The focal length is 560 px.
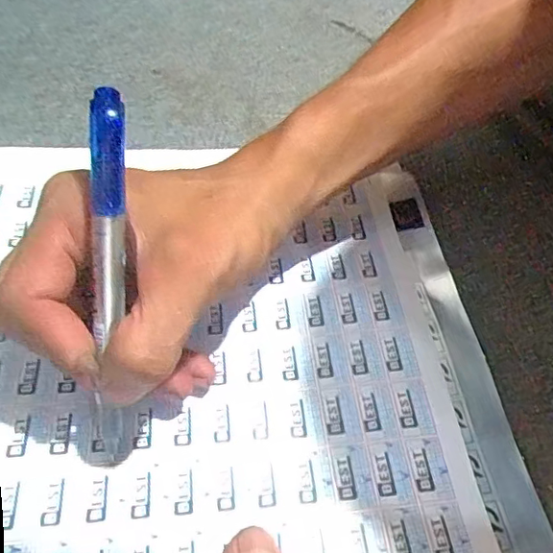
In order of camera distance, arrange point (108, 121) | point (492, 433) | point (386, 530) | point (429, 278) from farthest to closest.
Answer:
point (429, 278) → point (492, 433) → point (386, 530) → point (108, 121)

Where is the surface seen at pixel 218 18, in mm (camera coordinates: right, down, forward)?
(-43, -190, 415)

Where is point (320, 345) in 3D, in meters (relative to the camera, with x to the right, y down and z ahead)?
(0.019, 0.030, 0.246)

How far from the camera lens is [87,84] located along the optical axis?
1.133 ft

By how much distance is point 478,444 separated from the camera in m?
0.225

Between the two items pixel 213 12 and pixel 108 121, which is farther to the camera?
pixel 213 12

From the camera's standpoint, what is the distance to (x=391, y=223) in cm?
29.4

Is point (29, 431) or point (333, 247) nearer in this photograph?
point (29, 431)

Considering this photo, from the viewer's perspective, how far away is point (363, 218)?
0.959ft

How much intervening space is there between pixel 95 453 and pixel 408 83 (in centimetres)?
19.4

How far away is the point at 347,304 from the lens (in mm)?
259

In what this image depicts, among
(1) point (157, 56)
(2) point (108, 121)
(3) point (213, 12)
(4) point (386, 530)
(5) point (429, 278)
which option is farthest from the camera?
(3) point (213, 12)

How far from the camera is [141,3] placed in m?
0.413

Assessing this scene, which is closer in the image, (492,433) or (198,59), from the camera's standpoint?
(492,433)

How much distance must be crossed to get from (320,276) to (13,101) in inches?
8.25

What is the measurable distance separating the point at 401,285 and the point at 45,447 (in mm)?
167

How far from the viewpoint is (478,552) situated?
0.651 ft

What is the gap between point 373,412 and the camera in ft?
0.752

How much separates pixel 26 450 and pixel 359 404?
0.128 metres

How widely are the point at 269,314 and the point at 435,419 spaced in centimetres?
8.3

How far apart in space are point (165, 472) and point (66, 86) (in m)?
0.246

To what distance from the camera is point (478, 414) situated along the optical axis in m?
0.233

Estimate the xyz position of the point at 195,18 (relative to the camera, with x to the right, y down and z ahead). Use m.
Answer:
(-0.059, -0.188, 0.410)
